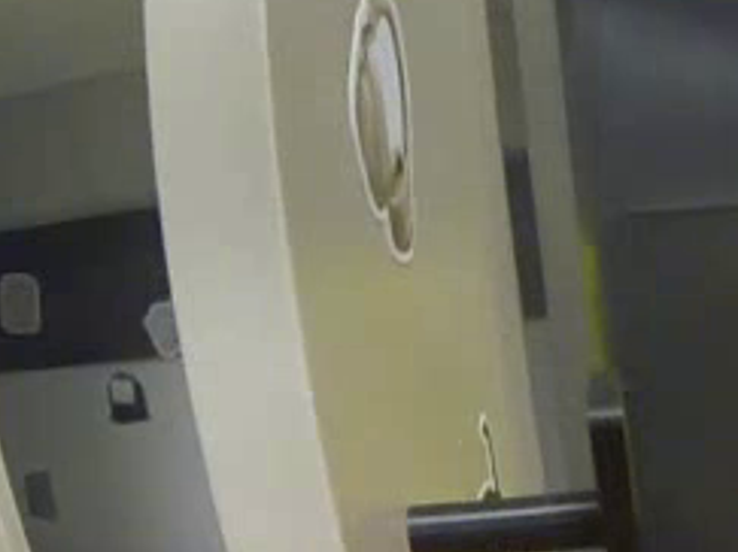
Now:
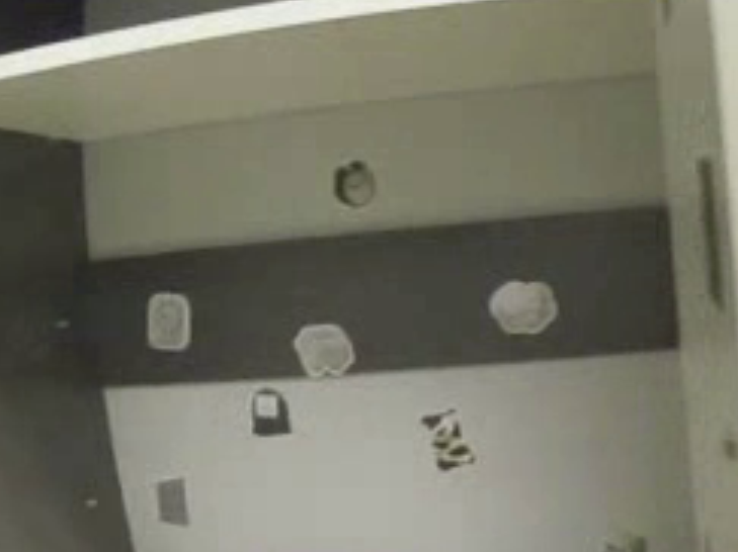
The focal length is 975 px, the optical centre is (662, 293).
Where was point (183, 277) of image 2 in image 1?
[31, 256]
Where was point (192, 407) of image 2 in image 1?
[52, 395]
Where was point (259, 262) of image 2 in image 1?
[106, 238]
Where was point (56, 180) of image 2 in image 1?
out of view
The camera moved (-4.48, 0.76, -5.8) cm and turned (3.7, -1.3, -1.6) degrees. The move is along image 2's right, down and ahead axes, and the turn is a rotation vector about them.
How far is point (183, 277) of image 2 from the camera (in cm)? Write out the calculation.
Same point in image 1: (31, 256)
Lens distortion: too large to triangulate
Depth by eye: about 46.9 cm
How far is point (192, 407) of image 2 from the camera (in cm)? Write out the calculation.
Same point in image 1: (52, 395)
Lens distortion: too large to triangulate
Depth by eye: about 47.4 cm
